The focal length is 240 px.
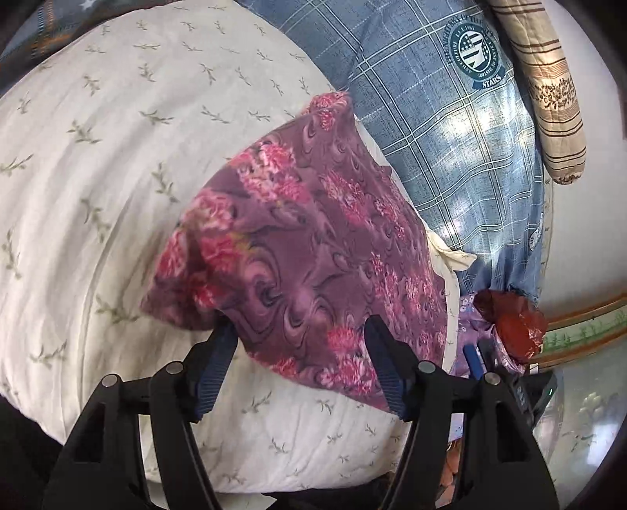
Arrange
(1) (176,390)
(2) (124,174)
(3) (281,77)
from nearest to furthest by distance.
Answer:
(1) (176,390) → (2) (124,174) → (3) (281,77)

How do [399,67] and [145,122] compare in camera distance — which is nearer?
[145,122]

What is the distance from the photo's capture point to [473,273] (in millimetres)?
590

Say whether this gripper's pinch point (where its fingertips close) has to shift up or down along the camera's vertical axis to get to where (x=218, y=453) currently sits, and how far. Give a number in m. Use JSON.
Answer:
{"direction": "down", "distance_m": 0.093}

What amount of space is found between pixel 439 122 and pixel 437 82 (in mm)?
78

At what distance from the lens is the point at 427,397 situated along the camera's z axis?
0.06 metres

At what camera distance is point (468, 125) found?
33.2 centimetres

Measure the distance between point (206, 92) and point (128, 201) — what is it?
119mm

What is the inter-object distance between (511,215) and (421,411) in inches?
26.06

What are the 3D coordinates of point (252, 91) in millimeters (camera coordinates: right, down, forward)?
(-54, -167, 194)

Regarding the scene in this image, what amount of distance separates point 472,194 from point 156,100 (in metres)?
0.57

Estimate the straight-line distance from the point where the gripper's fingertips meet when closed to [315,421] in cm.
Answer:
12.1

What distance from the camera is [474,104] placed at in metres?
0.30

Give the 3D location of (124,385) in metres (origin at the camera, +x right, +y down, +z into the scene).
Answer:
(-0.068, 0.047, 0.061)

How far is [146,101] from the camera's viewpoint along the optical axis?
11.2 centimetres

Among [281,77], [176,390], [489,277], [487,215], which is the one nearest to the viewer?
[176,390]

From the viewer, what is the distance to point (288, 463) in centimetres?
15.1

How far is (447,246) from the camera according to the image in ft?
1.71

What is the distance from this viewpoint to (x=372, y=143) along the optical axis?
1.190 feet

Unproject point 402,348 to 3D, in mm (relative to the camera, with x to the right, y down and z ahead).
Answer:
(41, 38, 91)

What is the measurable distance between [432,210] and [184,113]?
49.4 cm

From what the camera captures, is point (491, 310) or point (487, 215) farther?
point (491, 310)

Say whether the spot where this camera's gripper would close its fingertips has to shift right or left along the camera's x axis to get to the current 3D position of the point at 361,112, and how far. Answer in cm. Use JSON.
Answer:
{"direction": "right", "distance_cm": 9.1}

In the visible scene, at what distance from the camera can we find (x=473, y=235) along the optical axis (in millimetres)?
503

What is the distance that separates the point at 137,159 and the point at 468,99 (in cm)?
49.8

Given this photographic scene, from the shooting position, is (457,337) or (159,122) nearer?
(159,122)

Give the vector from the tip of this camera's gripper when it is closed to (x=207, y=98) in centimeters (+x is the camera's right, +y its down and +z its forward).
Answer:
(-8.1, -16.6, 2.2)
